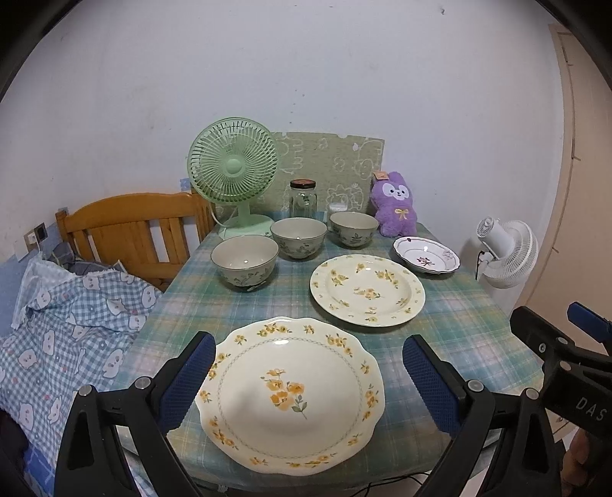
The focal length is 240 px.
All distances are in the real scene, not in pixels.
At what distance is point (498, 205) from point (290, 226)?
0.912 m

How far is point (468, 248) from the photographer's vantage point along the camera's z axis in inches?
34.05

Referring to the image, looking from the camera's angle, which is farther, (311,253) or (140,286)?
(140,286)

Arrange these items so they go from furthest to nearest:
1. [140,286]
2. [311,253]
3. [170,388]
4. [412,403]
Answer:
[140,286] > [311,253] > [412,403] > [170,388]

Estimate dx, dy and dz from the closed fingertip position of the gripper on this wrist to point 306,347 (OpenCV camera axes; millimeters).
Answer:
(-2, 74, 177)

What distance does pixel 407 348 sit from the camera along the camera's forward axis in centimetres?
10.5

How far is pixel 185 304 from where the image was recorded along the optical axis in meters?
0.388

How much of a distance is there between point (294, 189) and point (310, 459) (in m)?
0.597

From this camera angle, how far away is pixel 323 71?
1.737ft

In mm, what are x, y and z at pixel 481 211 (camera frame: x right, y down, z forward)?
(727, -231, 773)

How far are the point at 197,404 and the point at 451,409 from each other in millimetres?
244

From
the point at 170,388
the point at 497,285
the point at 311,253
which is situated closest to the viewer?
the point at 170,388

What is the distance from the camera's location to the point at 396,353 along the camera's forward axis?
1.028ft

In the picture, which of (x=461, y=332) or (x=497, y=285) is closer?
(x=461, y=332)

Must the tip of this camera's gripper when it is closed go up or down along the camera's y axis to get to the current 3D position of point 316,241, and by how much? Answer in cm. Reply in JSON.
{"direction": "up", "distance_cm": 8.8}

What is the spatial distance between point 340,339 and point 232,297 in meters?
0.219

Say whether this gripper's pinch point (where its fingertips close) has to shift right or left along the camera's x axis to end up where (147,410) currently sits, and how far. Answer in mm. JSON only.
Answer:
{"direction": "left", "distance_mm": 50}

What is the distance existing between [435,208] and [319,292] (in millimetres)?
656

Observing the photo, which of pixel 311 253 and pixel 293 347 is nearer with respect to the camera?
pixel 293 347

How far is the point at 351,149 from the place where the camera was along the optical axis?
67.1 centimetres

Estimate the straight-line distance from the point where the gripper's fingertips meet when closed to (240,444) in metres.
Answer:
0.167

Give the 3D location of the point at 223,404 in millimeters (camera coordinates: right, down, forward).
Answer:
(-97, 158, 225)

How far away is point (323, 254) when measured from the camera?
1.835ft

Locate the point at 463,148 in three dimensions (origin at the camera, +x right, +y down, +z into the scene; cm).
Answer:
(56.8, -43.3, 64.5)

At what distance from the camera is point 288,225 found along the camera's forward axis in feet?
1.839

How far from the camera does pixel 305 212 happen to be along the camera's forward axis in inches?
24.85

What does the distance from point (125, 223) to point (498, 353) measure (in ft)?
3.915
